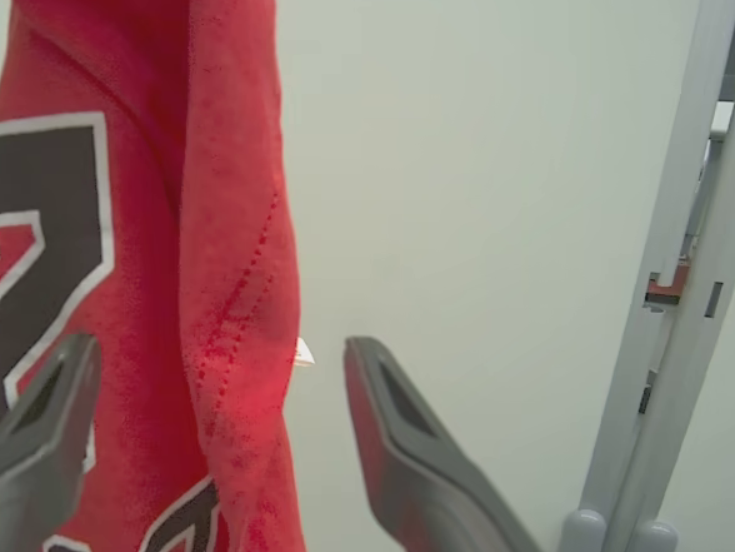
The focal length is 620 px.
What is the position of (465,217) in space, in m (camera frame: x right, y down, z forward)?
(0.092, -0.056, 0.644)

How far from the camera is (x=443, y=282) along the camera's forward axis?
66.1 cm

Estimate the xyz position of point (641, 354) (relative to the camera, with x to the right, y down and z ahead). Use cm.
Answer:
(25.6, 7.7, 66.8)

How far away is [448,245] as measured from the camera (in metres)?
0.652

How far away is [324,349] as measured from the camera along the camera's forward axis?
68.5 centimetres

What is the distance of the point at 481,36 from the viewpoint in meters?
0.606

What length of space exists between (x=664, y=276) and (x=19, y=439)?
0.654m

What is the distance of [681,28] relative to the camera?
1.967 ft

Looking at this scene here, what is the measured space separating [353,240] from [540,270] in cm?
17.9

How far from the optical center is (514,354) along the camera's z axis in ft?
2.208

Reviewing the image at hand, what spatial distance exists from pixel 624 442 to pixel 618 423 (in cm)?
2.2

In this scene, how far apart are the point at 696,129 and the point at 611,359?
220mm

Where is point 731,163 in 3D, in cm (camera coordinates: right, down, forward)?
(30.8, -9.6, 62.4)

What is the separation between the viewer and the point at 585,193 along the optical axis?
635 mm

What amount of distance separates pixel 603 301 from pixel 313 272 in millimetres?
276

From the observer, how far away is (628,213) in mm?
637

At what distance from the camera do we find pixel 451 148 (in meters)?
0.631

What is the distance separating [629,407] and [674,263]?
14.6 centimetres
